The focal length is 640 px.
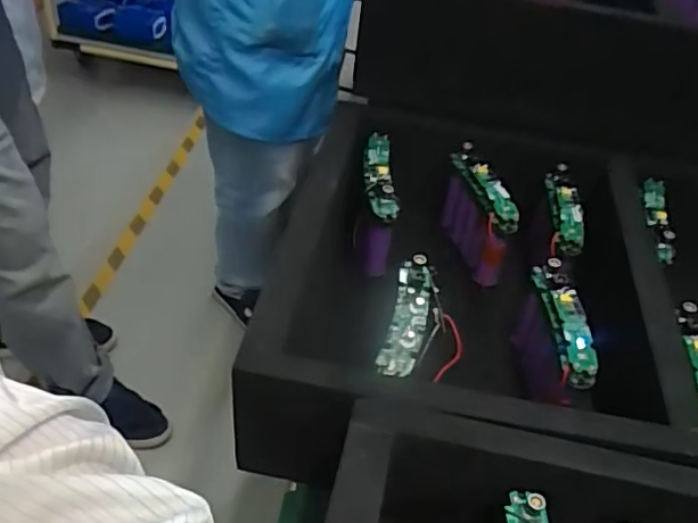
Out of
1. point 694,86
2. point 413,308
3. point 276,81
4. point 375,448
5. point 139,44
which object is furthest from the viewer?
point 139,44

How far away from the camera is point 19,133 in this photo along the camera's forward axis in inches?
44.28

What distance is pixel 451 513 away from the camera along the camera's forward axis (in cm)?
38.5

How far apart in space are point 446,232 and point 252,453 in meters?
0.320

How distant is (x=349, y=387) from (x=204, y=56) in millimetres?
916

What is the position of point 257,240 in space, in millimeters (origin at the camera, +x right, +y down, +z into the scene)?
(-194, -41, 1370)

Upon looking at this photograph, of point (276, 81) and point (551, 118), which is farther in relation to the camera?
point (276, 81)

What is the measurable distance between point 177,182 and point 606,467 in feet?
5.808

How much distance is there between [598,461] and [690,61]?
1.283 ft

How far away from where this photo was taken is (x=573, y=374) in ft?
1.369

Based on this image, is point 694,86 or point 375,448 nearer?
point 375,448

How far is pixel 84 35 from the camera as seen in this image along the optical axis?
2.430 meters

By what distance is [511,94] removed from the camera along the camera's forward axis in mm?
606

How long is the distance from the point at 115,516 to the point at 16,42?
94.2cm

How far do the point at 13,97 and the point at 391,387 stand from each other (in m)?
0.955

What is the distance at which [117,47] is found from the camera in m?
2.382

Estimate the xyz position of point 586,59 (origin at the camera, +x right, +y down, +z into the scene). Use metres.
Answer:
(0.209, -0.175, 0.577)

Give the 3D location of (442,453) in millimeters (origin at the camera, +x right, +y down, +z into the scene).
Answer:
(54, 110, 355)

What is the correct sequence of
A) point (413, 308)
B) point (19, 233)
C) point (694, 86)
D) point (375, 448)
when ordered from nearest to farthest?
point (375, 448) → point (413, 308) → point (694, 86) → point (19, 233)

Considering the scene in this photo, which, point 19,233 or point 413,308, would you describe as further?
point 19,233

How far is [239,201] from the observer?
1.312 m

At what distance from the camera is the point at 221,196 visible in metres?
1.370

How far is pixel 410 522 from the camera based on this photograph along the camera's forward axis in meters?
0.401
